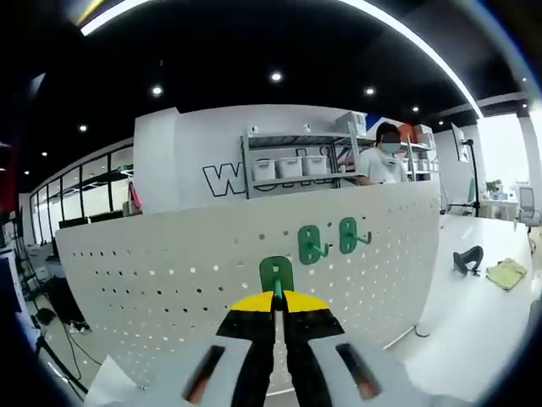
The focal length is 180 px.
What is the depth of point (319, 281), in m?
0.197
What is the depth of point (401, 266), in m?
0.234
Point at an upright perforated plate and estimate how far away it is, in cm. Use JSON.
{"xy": [170, 280], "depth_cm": 16.0}
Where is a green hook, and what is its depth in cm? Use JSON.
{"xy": [276, 274], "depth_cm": 12.5}
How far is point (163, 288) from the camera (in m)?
0.158
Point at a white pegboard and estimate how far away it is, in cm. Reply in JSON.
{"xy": [212, 264], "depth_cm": 16.9}
